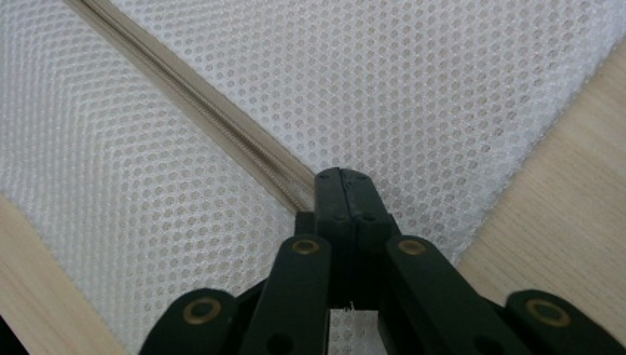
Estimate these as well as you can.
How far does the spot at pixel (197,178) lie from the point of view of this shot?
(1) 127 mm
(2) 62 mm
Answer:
(1) 127 mm
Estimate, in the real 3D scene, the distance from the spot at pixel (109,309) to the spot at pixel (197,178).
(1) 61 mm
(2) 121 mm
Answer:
(1) 61 mm
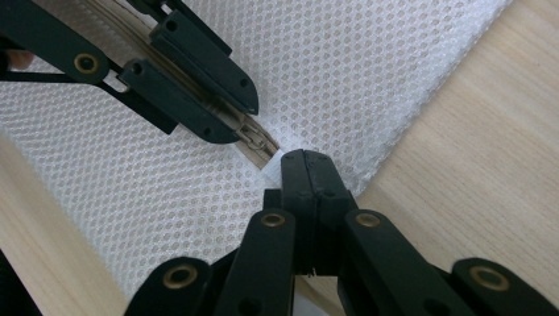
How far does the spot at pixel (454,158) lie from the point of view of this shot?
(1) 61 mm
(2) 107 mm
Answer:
(2) 107 mm
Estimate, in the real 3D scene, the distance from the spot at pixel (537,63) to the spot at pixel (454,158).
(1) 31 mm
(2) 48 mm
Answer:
(2) 48 mm
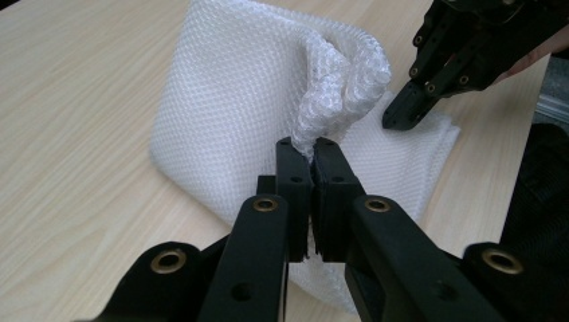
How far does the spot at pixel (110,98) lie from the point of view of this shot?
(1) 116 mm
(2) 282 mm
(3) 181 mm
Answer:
(2) 282 mm
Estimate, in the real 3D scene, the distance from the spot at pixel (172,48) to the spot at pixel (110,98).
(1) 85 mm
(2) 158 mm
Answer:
(1) 85 mm
